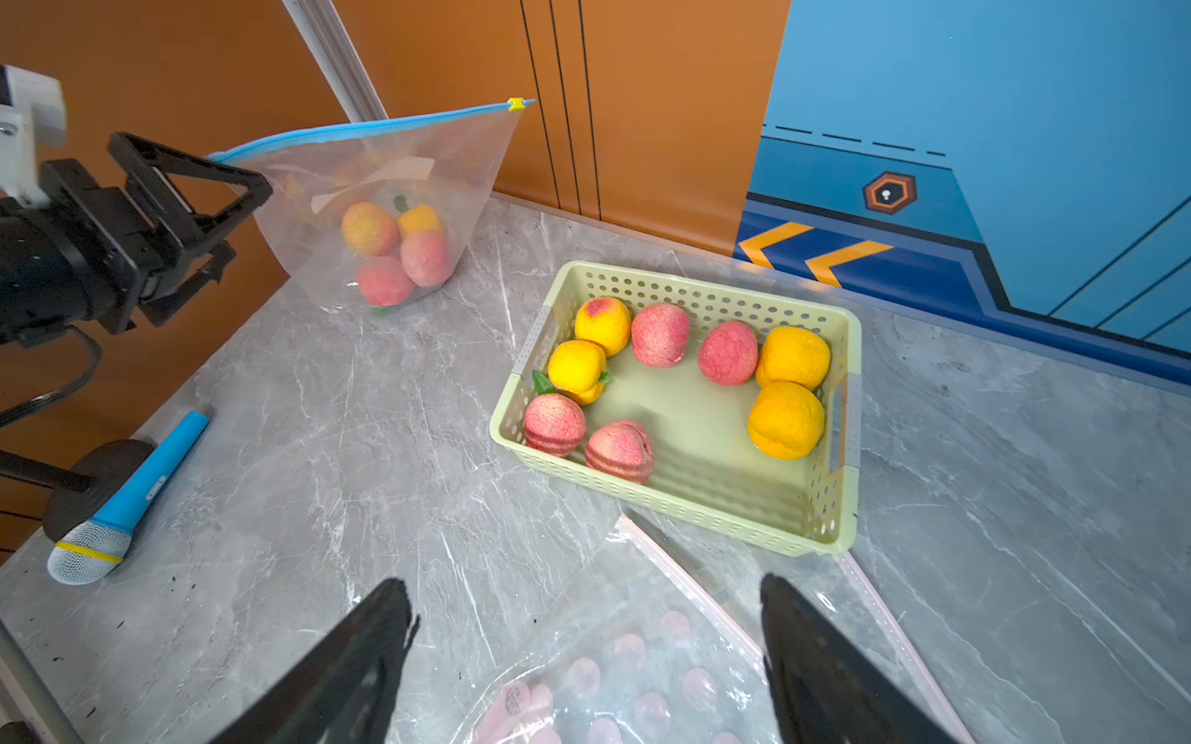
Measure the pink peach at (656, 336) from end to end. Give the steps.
Physical size ≈ 5.6 cm
Opposite edges: (632, 336), (688, 336)
Size in pixels = 688 - 632 = 56 px
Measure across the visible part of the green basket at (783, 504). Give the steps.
Physical size ≈ 29.6 cm
Opposite edges: (512, 373), (858, 439)
Size in pixels = √((858 - 512)² + (439 - 373)²) = 352 px
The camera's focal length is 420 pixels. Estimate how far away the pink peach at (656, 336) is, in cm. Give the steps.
Depth = focal length × physical size / size in pixels = 420 × 5.6 / 56 = 42.0 cm
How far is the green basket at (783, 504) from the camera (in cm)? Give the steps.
Depth = focal length × physical size / size in pixels = 420 × 29.6 / 352 = 35.3 cm
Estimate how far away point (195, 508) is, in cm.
46.2
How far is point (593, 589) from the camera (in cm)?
37.3
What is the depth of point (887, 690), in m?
0.062
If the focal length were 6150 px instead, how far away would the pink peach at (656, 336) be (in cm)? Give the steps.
Depth = focal length × physical size / size in pixels = 6150 × 5.6 / 56 = 615.0 cm
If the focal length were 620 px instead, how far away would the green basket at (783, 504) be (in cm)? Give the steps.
Depth = focal length × physical size / size in pixels = 620 × 29.6 / 352 = 52.1 cm
